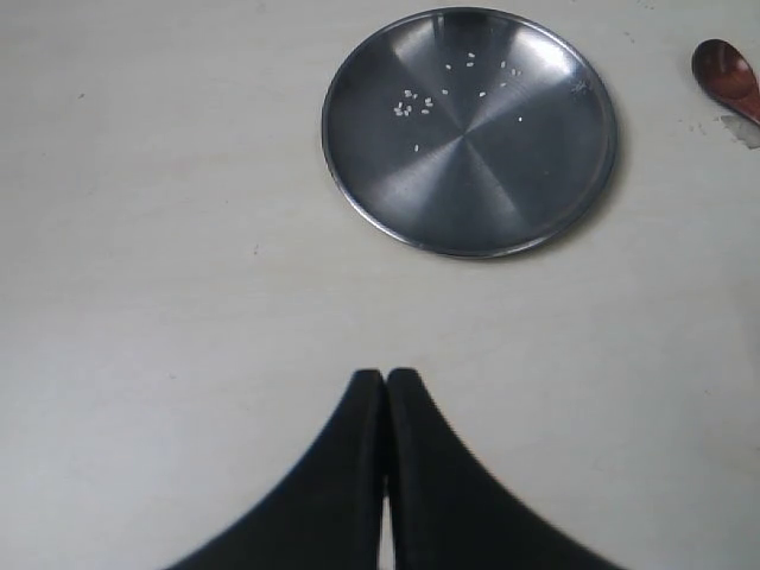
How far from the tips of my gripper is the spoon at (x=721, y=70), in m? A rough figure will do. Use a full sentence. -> The separation between the fingertips and the spoon at (x=721, y=70) measures 0.43 m.
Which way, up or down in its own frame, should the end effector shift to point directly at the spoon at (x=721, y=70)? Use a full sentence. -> In the tool frame, pointing straight at the spoon at (x=721, y=70) requires the gripper to move up.
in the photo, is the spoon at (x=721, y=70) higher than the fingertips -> Yes.
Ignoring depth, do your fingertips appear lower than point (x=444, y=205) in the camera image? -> Yes.
